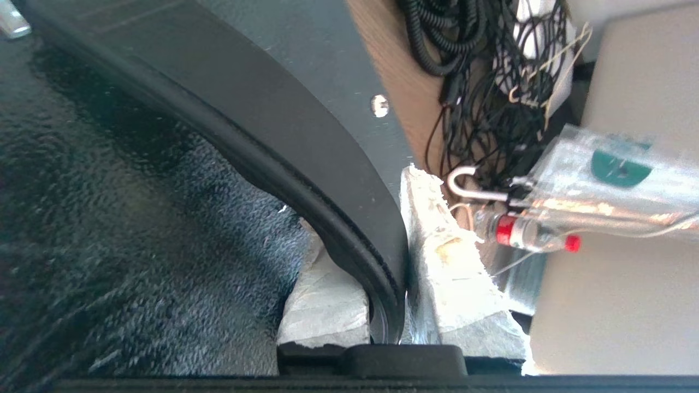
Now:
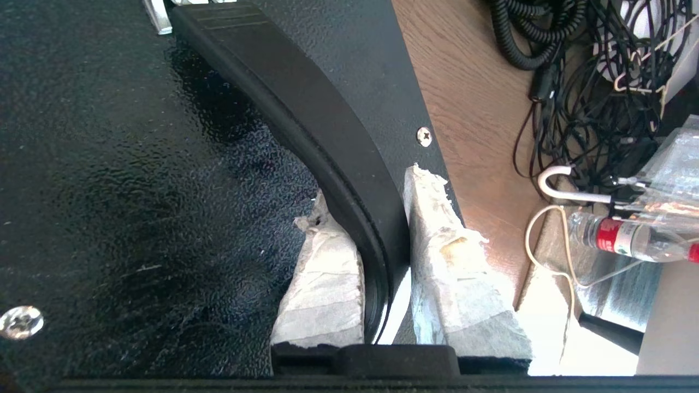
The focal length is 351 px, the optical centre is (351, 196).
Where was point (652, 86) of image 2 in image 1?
[538, 101]
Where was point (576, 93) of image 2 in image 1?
[479, 102]
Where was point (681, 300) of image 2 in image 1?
[560, 285]
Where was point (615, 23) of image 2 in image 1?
[509, 42]
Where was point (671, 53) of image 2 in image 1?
[552, 74]
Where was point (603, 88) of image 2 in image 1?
[501, 99]
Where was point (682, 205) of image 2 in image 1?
[559, 201]
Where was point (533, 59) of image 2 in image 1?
[443, 67]
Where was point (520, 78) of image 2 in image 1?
[431, 83]
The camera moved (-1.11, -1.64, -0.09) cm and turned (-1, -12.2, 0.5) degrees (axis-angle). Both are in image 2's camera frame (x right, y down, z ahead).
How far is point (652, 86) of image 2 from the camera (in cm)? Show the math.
Same point in image 1: (538, 101)
Lens distortion: small
Corrected for the turn = (538, 101) rotated by (1, 12.2, -0.5) degrees = (649, 77)
Parallax in y = 77 - 86 = -9 px, too small to triangulate
Depth ≈ 63.4 cm
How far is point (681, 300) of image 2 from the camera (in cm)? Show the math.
Same point in image 1: (560, 285)
Lens distortion: small
Corrected for the turn = (560, 285) rotated by (1, 12.2, -0.5) degrees = (678, 291)
Parallax in y = 291 - 300 = -9 px, too small to triangulate
Depth ≈ 58.7 cm
